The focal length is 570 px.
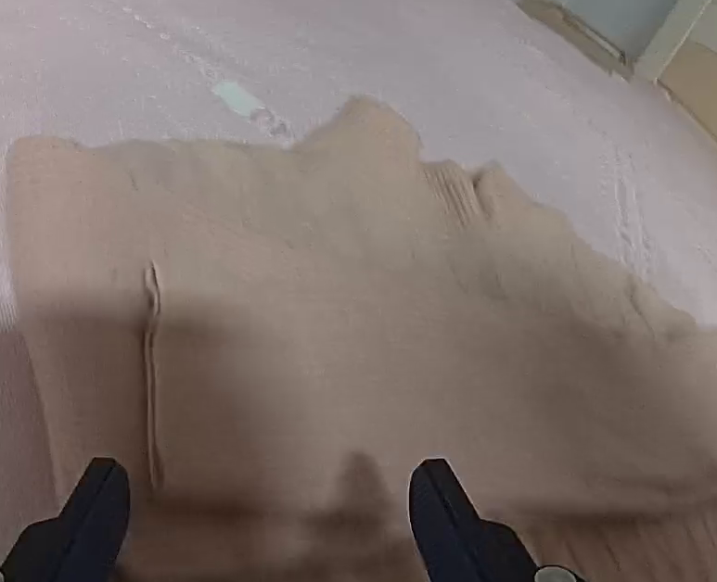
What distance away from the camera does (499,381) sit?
0.230 m

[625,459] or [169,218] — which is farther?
[625,459]

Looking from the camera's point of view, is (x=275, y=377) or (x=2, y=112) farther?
(x=2, y=112)

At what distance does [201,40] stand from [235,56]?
2.8 centimetres

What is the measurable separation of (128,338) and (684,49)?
191.9 centimetres

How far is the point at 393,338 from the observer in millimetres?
215

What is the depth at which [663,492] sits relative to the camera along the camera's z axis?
9.26 inches

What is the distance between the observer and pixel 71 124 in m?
0.245

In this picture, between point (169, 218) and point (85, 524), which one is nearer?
point (85, 524)

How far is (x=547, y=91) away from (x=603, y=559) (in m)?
0.663

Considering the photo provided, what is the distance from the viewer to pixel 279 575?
0.459 feet

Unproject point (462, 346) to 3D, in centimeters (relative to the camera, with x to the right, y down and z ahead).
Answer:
(4.3, 2.2, 23.2)

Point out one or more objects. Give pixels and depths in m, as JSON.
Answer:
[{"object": "beige sweater", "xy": [374, 330], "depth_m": 0.212}]

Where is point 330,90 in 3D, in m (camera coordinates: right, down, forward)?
(-0.017, -0.143, 0.391)

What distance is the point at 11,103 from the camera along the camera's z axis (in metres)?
0.237

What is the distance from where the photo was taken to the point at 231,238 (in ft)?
0.679

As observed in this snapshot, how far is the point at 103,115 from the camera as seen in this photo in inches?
10.29

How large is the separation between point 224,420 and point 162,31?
31.0 centimetres
